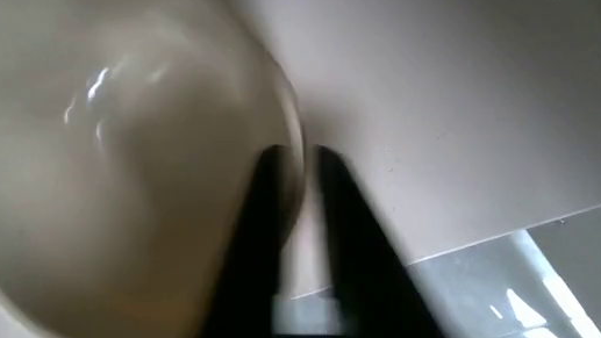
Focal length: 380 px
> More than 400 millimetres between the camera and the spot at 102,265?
no
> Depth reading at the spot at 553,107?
189 millimetres
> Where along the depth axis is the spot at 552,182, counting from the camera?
187 millimetres
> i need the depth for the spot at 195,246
185 millimetres
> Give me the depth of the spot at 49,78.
166 millimetres
